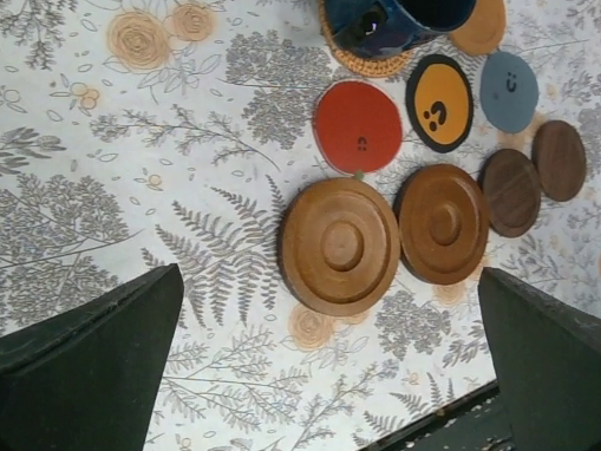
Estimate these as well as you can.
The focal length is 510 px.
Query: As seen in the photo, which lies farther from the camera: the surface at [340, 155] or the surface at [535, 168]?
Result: surface at [535, 168]
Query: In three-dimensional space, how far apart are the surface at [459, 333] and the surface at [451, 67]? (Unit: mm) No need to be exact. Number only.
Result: 251
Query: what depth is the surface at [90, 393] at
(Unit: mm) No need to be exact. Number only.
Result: 97
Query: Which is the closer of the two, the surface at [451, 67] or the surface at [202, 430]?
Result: surface at [202, 430]
